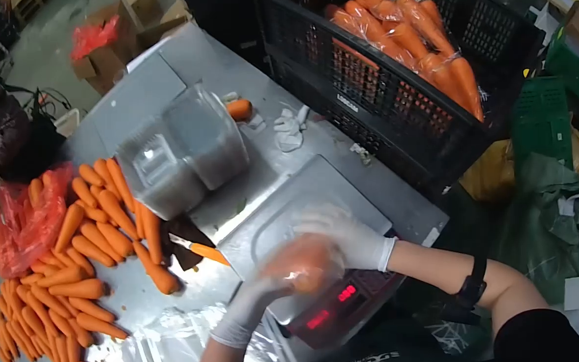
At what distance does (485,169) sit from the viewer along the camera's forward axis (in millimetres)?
1349

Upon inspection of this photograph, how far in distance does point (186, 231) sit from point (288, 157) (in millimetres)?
321

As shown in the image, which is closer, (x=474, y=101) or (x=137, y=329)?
(x=474, y=101)

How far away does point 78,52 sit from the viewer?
145.5 cm

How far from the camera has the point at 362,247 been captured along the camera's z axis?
45.2 cm

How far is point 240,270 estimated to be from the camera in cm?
59.3

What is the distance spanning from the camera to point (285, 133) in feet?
2.543

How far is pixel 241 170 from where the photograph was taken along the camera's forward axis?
0.778 m

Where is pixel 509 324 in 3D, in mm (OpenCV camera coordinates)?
(252, 179, 257)

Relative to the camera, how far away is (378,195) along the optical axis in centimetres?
69.3

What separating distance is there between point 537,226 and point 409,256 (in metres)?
0.870

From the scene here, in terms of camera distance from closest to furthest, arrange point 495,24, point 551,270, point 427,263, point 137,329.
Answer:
point 427,263 < point 495,24 < point 137,329 < point 551,270

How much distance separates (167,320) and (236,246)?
0.996ft

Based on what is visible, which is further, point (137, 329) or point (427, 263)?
point (137, 329)

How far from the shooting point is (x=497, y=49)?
0.593m

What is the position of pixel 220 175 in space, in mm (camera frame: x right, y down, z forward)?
(-162, -11, 692)

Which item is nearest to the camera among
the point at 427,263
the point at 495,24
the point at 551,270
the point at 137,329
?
the point at 427,263

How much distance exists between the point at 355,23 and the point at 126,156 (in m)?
0.684

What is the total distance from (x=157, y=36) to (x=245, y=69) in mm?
1269

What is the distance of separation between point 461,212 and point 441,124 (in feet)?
3.989

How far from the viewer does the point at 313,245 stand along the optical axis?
1.459ft

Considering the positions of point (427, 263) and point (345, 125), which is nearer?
point (427, 263)

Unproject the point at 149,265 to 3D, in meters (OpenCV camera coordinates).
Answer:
(-0.354, 0.216, 0.682)
